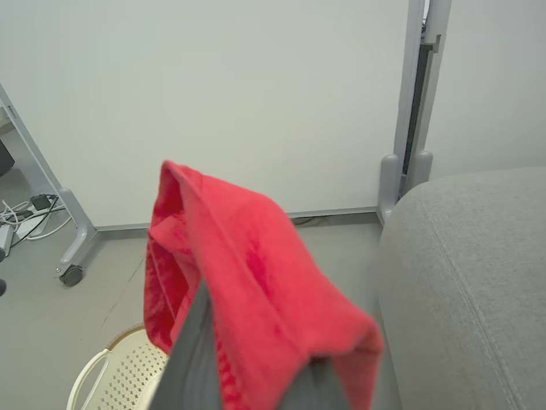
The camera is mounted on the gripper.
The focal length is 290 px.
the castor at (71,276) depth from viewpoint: 80.3 centimeters
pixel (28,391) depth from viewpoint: 57.3 centimeters
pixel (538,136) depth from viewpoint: 67.9 centimeters
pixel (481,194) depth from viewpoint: 39.0 centimeters
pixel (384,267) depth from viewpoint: 49.8 centimeters
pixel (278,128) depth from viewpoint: 69.2 centimeters
